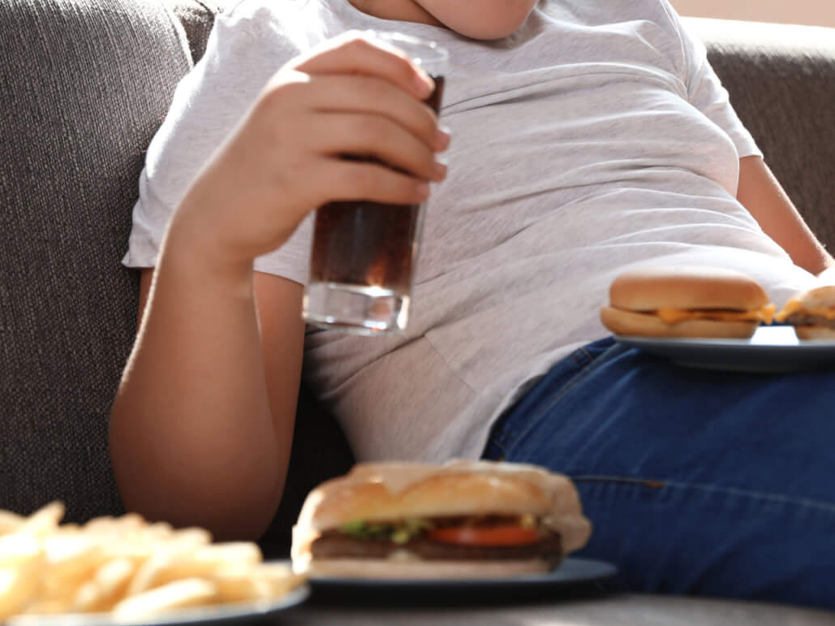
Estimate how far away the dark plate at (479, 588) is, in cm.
92.6
